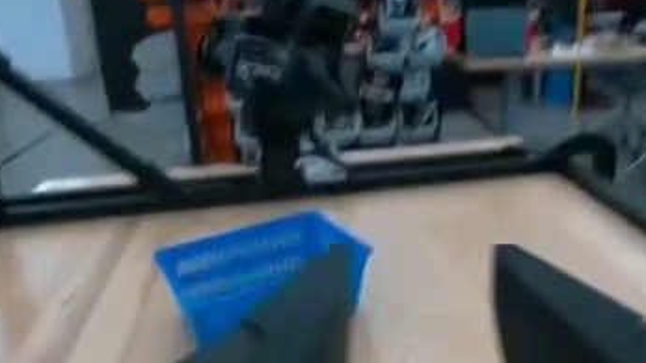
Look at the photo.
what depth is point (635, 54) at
about 222.0 centimeters
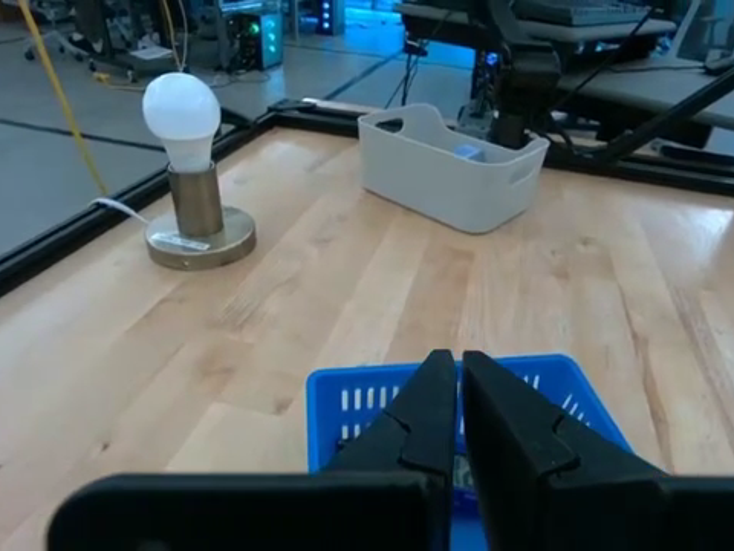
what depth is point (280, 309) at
about 40.6 centimeters
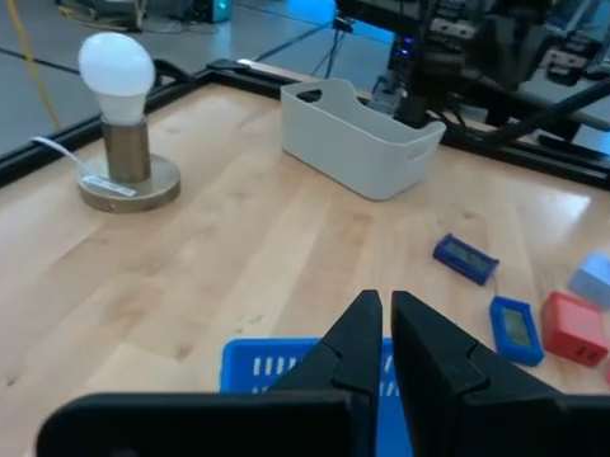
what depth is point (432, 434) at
about 7.0 centimeters
